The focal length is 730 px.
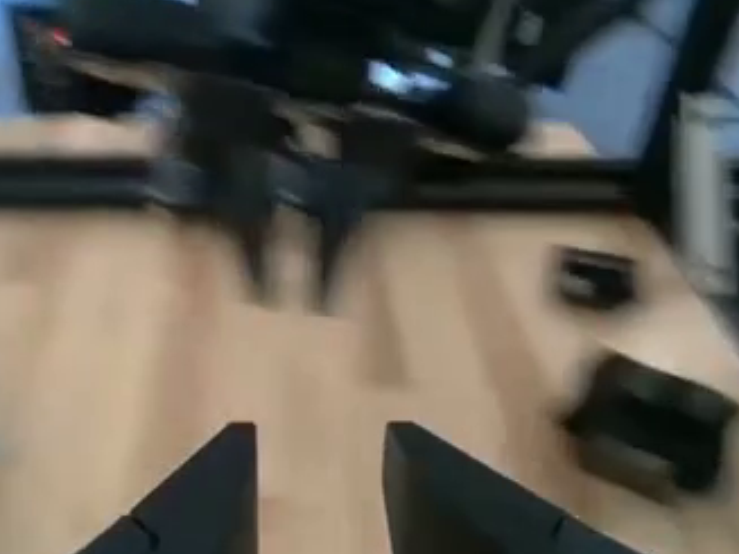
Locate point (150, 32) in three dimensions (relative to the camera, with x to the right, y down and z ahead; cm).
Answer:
(-7.3, -8.1, 24.0)

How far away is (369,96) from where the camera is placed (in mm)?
287

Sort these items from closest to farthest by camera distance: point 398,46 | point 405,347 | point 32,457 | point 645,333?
point 398,46 < point 32,457 < point 405,347 < point 645,333

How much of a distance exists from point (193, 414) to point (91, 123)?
1.446 ft

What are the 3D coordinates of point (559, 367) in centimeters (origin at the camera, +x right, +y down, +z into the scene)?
(12.3, 6.1, 50.4)

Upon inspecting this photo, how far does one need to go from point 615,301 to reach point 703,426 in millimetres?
139

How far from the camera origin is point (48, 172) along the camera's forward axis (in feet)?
2.055

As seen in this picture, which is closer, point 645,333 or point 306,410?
point 306,410

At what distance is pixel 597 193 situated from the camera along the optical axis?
675mm

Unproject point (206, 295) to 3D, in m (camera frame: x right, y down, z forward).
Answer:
(-0.121, 0.013, 0.532)

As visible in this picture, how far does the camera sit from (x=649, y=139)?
0.646 m

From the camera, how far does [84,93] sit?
0.267 meters

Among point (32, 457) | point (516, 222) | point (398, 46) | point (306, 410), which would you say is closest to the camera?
point (398, 46)

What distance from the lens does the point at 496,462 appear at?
1.411 feet

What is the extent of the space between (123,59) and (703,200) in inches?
19.46

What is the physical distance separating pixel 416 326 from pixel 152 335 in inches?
7.28

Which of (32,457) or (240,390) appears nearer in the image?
(32,457)

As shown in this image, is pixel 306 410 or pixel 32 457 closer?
pixel 32 457

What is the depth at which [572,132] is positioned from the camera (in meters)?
0.795

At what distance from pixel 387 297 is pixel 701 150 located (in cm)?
27.2

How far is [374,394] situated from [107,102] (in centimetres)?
25.5

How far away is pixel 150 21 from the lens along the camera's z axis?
0.792 ft

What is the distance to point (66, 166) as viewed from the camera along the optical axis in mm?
641
